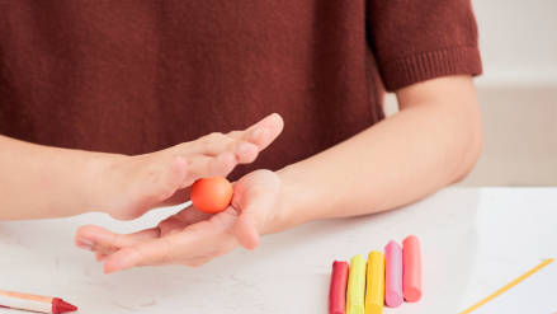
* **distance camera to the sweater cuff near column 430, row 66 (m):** 1.29
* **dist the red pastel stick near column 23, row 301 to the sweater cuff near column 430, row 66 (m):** 0.51
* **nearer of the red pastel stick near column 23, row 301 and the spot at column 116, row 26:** red pastel stick near column 23, row 301
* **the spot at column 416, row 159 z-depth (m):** 1.23
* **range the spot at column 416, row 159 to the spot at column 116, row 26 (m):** 0.37
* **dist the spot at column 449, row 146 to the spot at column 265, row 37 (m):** 0.24
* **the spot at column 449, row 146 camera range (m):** 1.26
